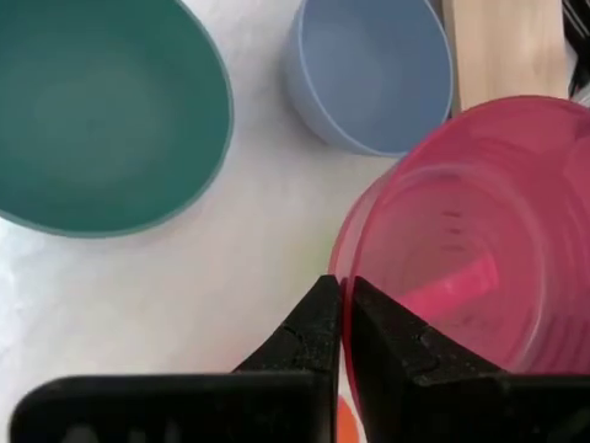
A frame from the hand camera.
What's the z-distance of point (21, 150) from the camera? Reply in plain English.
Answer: Point (21, 150) has a depth from the camera of 24.4 centimetres.
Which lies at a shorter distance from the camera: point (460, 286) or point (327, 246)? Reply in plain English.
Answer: Comparing how far point (460, 286) and point (327, 246) are from the camera, the nearer is point (460, 286).
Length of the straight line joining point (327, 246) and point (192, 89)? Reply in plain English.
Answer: Point (327, 246) and point (192, 89) sit about 17.9 centimetres from each other.
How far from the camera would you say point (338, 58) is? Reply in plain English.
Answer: The depth of point (338, 58) is 37.8 centimetres.
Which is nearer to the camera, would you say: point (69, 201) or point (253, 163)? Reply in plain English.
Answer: Of point (253, 163) and point (69, 201), the one nearer the lens is point (69, 201).
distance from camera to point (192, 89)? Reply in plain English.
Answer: The z-distance from the camera to point (192, 89) is 26.6 centimetres.
